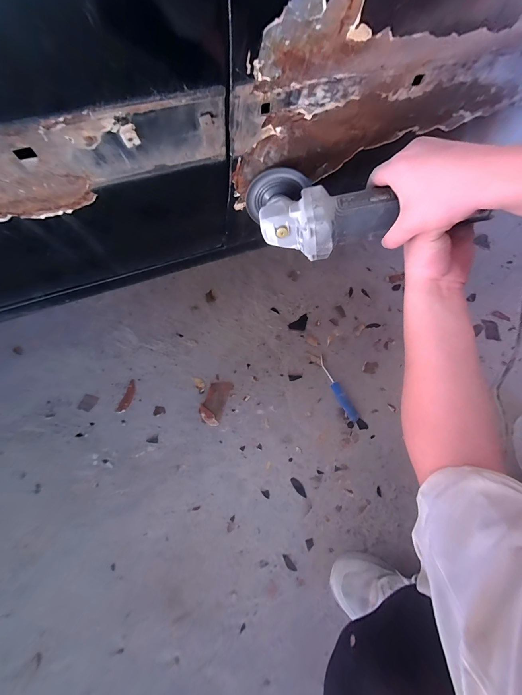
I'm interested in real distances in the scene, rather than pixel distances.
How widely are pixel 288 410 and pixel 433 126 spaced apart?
1.926 ft

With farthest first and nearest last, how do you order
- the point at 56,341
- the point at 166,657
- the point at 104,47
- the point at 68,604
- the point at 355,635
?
the point at 56,341
the point at 68,604
the point at 166,657
the point at 104,47
the point at 355,635

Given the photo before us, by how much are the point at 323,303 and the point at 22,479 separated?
34.36 inches

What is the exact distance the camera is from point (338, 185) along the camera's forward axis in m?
0.462

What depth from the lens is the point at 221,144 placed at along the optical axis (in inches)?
11.50

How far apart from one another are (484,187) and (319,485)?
600 mm

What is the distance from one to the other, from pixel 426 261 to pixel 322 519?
1.836ft

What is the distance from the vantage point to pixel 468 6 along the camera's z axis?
9.56 inches

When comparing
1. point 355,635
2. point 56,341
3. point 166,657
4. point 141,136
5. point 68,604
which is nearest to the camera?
point 355,635

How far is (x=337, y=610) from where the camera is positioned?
53.9cm

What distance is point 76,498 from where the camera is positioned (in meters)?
0.638

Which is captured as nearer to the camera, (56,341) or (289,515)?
(289,515)

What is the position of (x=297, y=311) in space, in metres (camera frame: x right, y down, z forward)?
(0.108, -0.107, 0.777)

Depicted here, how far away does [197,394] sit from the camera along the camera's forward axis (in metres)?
0.703

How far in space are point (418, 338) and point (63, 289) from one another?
1.825 feet

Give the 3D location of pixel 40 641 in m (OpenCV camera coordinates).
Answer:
(-0.442, 0.590, 0.572)

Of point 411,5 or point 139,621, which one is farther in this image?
point 139,621

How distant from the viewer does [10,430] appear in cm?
69.1

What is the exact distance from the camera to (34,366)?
0.737 m

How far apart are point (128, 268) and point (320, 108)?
36.6 cm

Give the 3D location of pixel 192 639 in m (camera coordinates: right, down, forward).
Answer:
(-0.130, 0.562, 0.541)

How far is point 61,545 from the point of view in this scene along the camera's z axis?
616 millimetres

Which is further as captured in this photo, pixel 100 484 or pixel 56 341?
pixel 56 341
